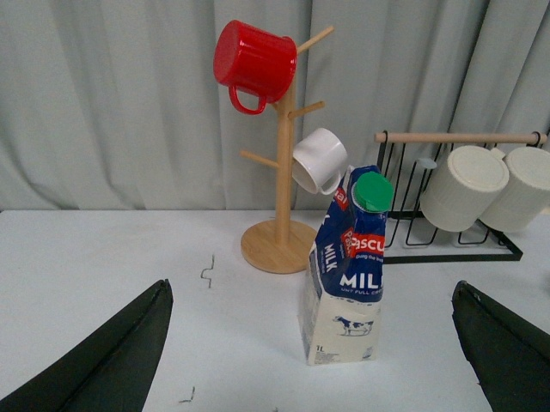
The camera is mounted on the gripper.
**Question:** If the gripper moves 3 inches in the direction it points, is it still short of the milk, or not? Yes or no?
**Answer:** yes

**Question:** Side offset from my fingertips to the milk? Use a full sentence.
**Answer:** The horizontal offset in the image from the tool tip to the milk is 2.0 inches right.

